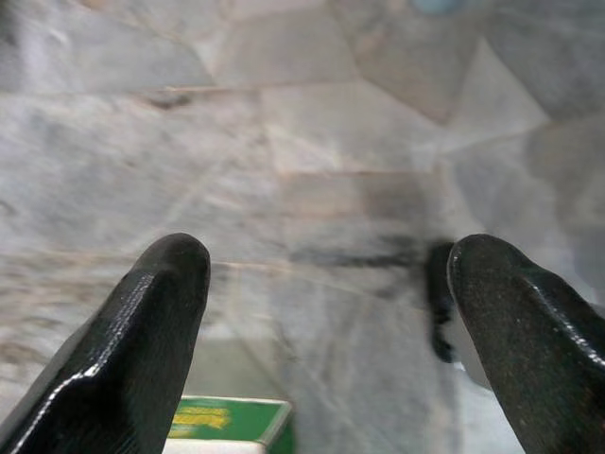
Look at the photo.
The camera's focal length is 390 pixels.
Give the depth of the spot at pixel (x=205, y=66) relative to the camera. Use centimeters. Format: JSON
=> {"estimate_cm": 71.6}
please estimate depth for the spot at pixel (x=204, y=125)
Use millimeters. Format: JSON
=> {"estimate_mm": 717}
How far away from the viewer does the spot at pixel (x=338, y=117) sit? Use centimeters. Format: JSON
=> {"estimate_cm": 67.3}
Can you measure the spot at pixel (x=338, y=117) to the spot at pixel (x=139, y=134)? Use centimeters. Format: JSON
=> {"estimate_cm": 39.0}
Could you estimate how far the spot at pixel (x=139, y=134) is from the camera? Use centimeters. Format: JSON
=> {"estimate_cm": 75.0}
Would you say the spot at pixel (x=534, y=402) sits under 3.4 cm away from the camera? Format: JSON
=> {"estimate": false}
